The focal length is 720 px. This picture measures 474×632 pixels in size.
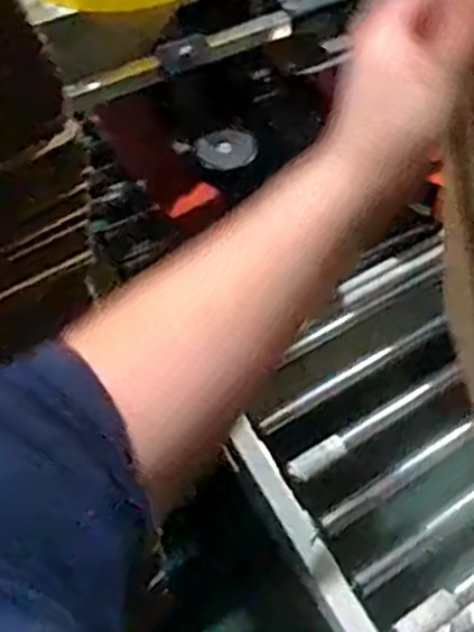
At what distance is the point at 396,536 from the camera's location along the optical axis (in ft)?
2.968

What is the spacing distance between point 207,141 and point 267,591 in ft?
2.824

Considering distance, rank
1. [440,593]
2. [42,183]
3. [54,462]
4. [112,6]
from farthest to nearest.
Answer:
[440,593] → [112,6] → [42,183] → [54,462]

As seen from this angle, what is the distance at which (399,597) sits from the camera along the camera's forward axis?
865mm

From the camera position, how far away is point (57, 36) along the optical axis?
2.354 feet

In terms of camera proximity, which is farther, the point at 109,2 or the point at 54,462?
the point at 109,2

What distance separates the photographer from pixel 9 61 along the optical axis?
16.74 inches

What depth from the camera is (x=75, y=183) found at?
511 millimetres

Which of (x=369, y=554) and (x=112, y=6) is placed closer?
(x=112, y=6)

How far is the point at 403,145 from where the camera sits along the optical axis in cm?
35.2

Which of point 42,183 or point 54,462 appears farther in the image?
point 42,183

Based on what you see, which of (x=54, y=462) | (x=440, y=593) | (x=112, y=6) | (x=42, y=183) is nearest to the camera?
(x=54, y=462)

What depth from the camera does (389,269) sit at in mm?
1064

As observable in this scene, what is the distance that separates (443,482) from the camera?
933 millimetres

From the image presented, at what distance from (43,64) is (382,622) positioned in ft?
2.323

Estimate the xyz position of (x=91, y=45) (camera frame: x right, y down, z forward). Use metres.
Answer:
(-0.152, -0.282, 0.742)

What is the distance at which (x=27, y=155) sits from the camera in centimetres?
47.8

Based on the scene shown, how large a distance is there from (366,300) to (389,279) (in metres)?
0.048

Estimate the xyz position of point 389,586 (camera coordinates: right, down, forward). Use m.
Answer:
(0.181, 0.314, 0.875)

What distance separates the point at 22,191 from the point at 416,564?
2.142 ft

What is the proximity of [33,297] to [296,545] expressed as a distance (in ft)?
1.643

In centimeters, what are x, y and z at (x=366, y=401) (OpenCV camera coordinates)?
(17.7, 11.5, 98.5)

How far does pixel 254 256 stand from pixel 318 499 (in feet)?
2.064
